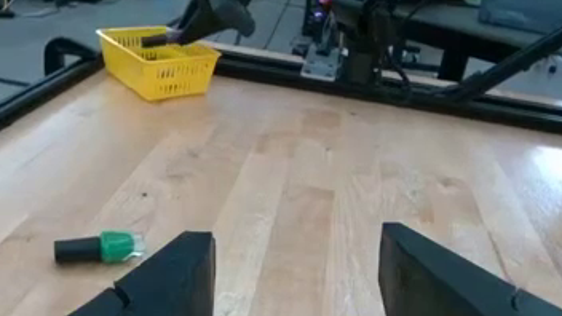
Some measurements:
<question>Looking at this photo, is the surface at <32, 264> or the surface at <352, 182> farther from where the picture was taken? Reply in plain English.</question>
<answer>The surface at <352, 182> is more distant.</answer>
<question>Compute the depth of the surface at <11, 131> in camera coordinates. Use inches. Reply in plain English.</question>
<answer>Its depth is about 20.3 inches.</answer>
<question>How far does the camera sit from the surface at <235, 224>? Use inches. Reply in plain English.</question>
<answer>It's about 16.9 inches away.</answer>
